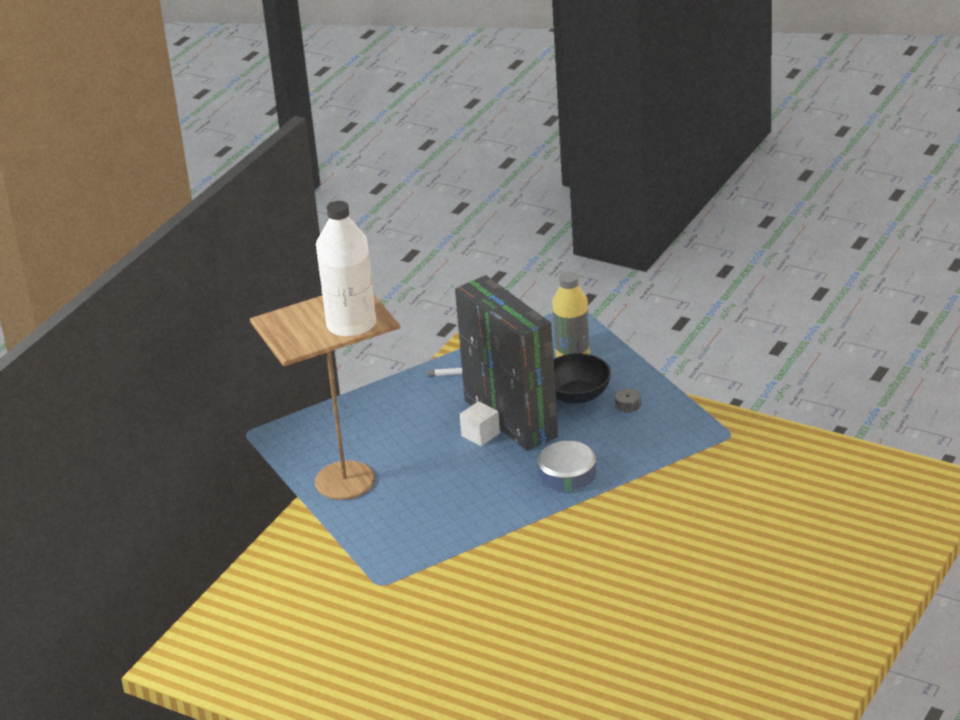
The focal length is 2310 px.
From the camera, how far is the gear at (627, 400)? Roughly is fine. 3.5 m from the camera.
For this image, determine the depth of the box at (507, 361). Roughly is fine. Depth: 3.4 m.
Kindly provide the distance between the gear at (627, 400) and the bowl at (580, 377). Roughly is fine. Around 0.1 m, point to point.
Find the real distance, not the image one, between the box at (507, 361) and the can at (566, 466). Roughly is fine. Around 0.2 m.
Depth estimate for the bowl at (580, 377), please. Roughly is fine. The depth is 3.6 m.
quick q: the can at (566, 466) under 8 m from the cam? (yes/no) Yes
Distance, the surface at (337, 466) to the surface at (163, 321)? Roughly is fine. 0.3 m
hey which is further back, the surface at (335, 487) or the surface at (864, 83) It's the surface at (864, 83).
